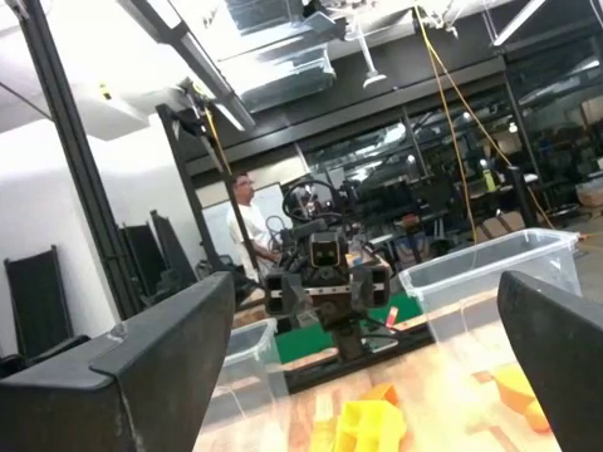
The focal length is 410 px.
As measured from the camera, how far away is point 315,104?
4.57 m

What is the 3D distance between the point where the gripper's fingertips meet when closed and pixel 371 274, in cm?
50.3

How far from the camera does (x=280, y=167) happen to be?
4660 mm

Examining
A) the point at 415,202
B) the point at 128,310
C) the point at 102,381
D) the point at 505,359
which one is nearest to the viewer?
the point at 102,381

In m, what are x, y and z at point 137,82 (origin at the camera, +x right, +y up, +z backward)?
(-1.404, 1.242, -3.645)

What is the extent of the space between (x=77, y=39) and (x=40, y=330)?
109.65 inches

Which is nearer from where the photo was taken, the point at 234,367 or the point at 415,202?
the point at 234,367

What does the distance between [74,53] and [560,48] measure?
15.923 feet

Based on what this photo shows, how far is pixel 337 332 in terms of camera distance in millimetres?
763

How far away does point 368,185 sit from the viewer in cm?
457.5

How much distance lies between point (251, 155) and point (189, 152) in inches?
26.27

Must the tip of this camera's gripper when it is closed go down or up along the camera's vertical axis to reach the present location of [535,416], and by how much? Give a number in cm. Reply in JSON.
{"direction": "down", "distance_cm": 18.3}

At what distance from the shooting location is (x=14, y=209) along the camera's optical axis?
13.881 ft

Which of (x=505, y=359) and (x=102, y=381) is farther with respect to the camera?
(x=505, y=359)

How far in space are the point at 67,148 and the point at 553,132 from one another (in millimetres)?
5065

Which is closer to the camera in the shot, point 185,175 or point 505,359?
point 505,359

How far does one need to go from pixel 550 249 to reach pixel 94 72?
3630 millimetres

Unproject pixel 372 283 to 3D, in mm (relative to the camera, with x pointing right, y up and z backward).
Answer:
(106, -85, -601)

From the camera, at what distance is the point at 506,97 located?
14.656 ft

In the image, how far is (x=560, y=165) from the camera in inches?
176.90

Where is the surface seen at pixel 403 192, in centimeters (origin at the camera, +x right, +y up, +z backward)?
(116.2, 37.6, -454.2)

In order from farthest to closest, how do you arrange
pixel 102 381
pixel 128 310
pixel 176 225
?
pixel 176 225, pixel 128 310, pixel 102 381

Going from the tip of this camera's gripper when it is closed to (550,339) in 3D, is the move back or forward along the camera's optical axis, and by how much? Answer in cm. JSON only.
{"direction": "back", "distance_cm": 2.6}

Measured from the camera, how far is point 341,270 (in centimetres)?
62.8

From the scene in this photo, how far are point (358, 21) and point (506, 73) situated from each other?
1.91m

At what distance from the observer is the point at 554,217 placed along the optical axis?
4633mm

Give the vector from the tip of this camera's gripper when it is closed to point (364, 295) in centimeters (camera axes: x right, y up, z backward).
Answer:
(7.5, -8.5, -49.2)
